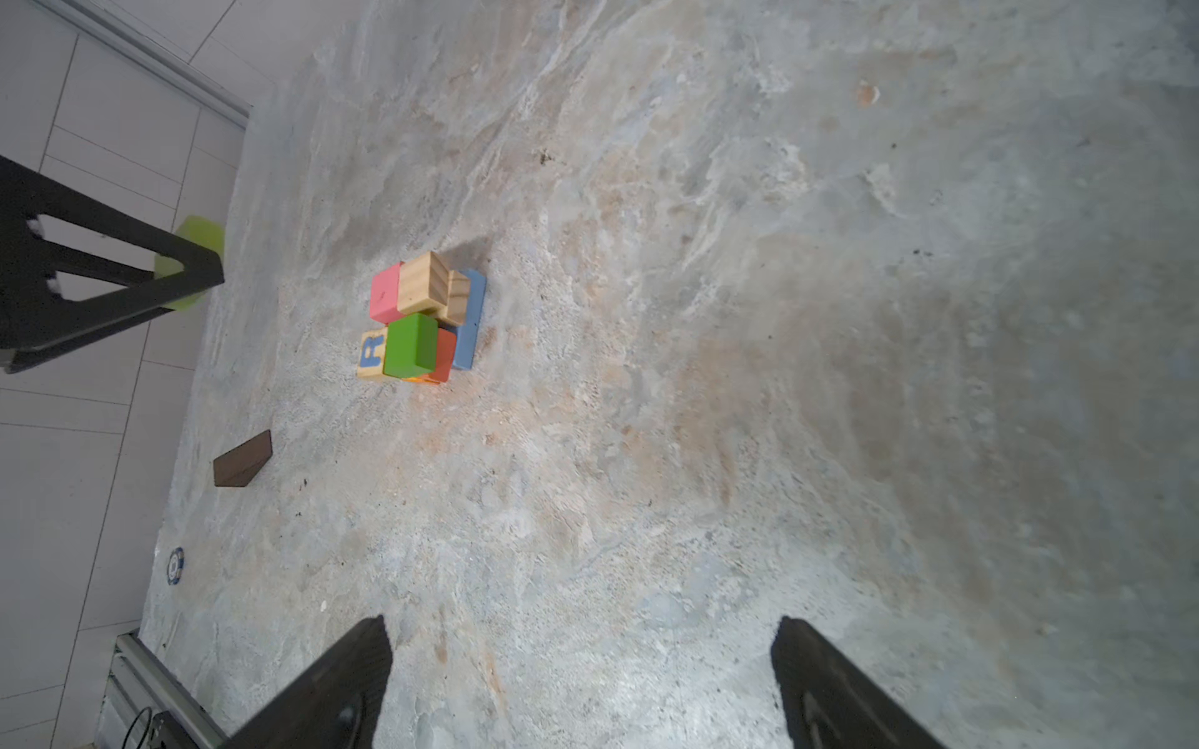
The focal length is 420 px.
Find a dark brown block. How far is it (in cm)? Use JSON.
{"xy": [243, 461], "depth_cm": 42.3}
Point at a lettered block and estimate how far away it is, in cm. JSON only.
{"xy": [384, 287], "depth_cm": 27.3}
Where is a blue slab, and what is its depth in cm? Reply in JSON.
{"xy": [468, 334], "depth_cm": 27.7}
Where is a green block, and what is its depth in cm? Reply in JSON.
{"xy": [409, 357], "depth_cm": 24.6}
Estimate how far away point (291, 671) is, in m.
0.340
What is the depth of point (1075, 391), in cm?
13.1
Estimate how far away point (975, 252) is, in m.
0.149
